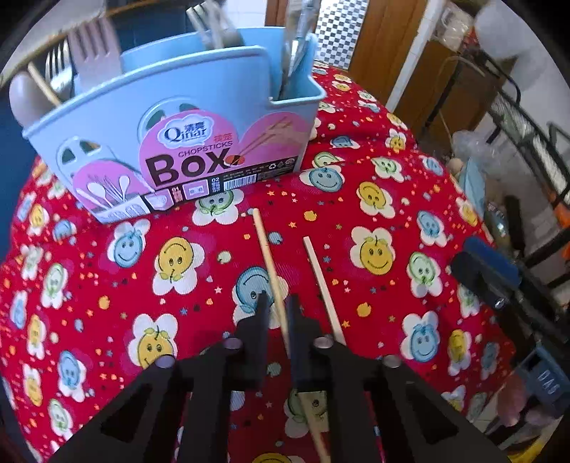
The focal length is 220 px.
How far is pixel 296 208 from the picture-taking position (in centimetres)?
15.7

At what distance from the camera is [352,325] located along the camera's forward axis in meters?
0.123

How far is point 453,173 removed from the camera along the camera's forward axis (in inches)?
13.22

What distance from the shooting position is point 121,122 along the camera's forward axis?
0.075 metres

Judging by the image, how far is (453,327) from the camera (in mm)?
124

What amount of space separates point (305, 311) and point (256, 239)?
56 millimetres

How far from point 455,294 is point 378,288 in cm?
8.2

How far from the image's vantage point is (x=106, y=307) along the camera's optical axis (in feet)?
0.358

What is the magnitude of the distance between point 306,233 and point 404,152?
18.6 cm

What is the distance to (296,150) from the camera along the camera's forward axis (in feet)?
0.506

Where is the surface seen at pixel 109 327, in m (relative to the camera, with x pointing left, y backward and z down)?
(0.112, -0.104, 0.055)

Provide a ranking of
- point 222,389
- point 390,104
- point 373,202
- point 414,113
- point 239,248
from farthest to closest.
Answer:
point 390,104, point 414,113, point 373,202, point 239,248, point 222,389

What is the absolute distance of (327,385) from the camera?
0.063 metres

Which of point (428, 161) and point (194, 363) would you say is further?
point (428, 161)

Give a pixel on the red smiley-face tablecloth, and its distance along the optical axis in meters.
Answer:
(107,271), 0.120 meters

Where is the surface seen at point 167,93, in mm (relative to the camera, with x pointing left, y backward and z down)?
(52, -74, -69)

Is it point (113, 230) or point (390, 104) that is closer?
point (113, 230)

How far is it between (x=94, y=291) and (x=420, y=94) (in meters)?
1.354
